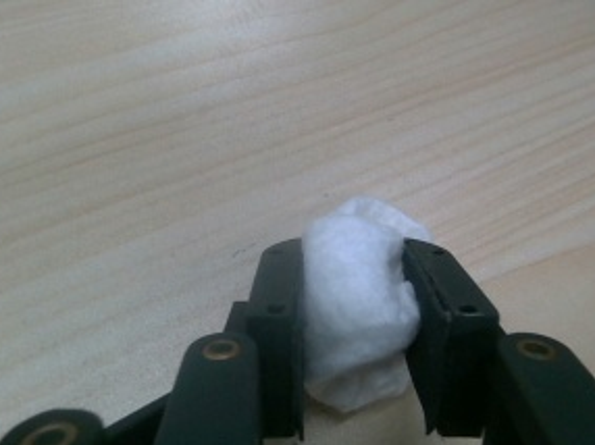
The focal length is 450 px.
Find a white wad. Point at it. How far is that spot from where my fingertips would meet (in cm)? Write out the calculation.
Where the fingertips would meet: pixel (348, 279), depth ≈ 11.4 cm
White wad: pixel (358, 302), depth ≈ 7.8 cm
Ahead = object depth - fingertip depth = 7.8 - 11.4 = -3.6 cm
Right of the fingertips ≈ -0.1 cm
Down from the fingertips ≈ 0.2 cm
Total distance = sqrt(ahead^2 + right^2 + down^2) = sqrt((-3.6)^2 + (-0.1)^2 + 0.2^2) = 3.6 cm
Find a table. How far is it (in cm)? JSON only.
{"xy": [78, 134], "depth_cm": 12.6}
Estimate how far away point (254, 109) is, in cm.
13.7
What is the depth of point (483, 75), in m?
0.15
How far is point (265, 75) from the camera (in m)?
0.14
